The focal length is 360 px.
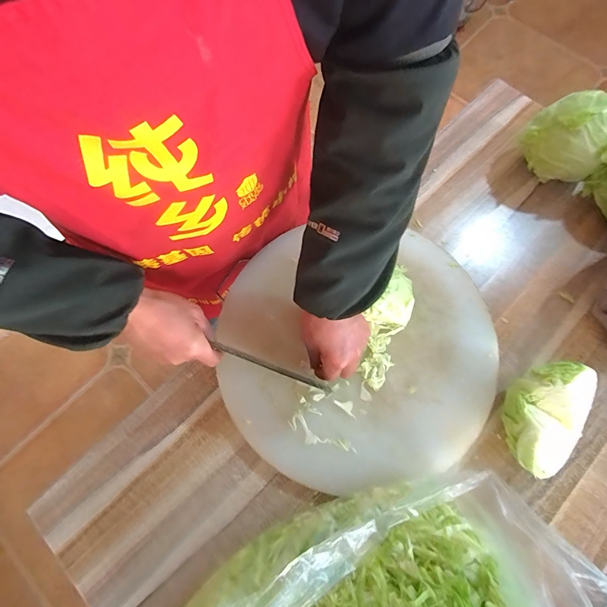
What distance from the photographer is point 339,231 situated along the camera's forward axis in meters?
0.36

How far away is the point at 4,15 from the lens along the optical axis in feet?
0.44

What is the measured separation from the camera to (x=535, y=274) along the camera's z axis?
0.60m

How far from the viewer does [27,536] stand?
1196mm

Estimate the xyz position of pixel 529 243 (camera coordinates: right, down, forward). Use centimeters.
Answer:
(39.4, -10.6, 61.8)

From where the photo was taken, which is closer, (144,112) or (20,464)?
(144,112)

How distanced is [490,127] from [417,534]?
700 mm

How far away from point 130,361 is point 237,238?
1.08 meters

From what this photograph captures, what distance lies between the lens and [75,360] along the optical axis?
4.672ft

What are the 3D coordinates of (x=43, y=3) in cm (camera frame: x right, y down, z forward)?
(-9.9, -11.4, 13.5)

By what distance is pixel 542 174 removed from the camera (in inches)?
24.71

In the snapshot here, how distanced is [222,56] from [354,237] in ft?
0.65

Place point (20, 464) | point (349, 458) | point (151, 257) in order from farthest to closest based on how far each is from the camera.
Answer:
point (20, 464), point (349, 458), point (151, 257)

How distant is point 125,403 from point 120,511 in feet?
3.00

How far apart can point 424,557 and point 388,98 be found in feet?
1.55

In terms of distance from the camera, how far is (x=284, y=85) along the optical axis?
0.26 metres

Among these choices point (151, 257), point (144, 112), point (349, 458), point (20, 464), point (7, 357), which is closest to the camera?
point (144, 112)

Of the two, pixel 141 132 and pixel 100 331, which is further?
pixel 100 331

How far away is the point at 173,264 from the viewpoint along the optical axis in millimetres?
450

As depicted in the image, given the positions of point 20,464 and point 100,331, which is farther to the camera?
point 20,464

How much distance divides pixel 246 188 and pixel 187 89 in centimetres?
14.0

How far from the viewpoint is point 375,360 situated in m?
0.52

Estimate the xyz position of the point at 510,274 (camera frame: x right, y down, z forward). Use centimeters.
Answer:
(35.2, -5.0, 60.4)
